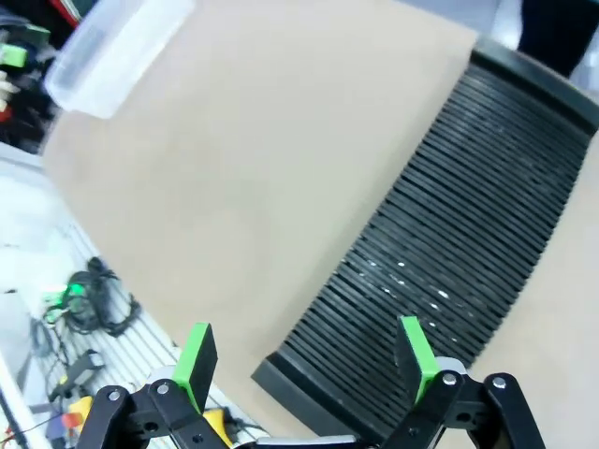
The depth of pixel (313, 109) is 0.42 metres.
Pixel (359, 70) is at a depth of 0.41 metres.
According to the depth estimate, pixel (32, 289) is 0.61 metres from the camera.
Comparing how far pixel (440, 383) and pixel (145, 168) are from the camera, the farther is pixel (145, 168).
